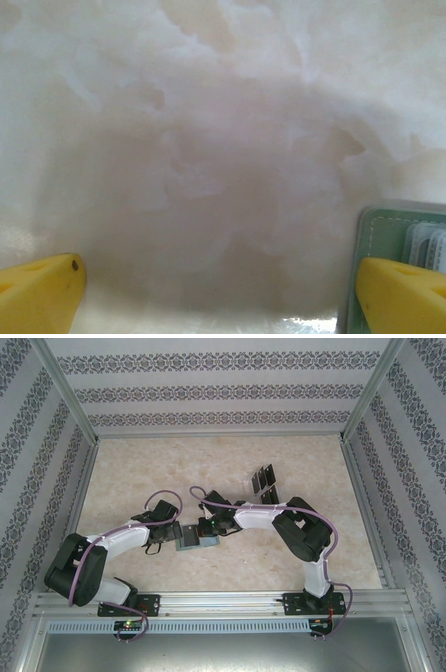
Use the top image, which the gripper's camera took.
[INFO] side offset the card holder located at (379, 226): Right 5 cm.
